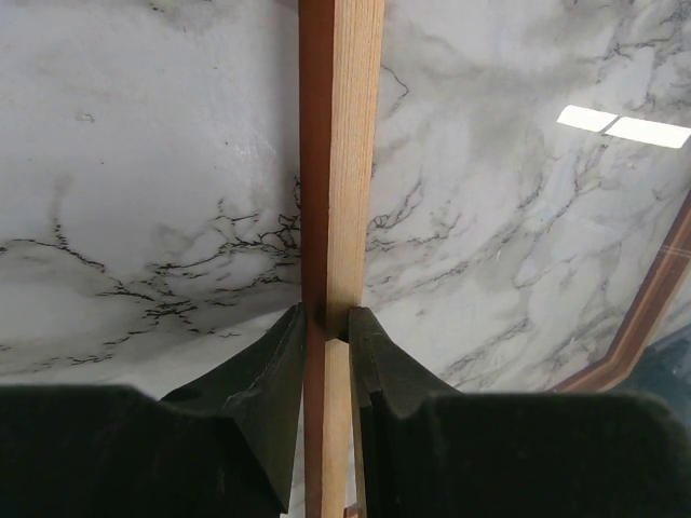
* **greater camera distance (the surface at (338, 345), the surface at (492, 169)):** surface at (492, 169)
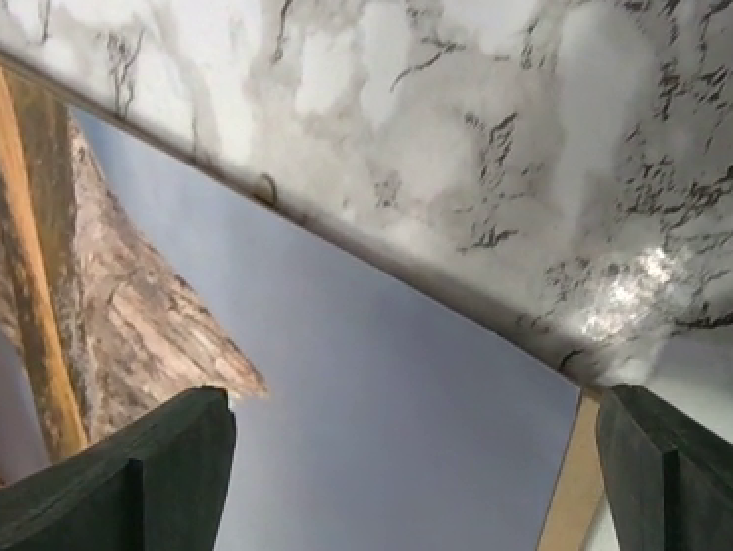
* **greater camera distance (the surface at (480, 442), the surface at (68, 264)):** surface at (68, 264)
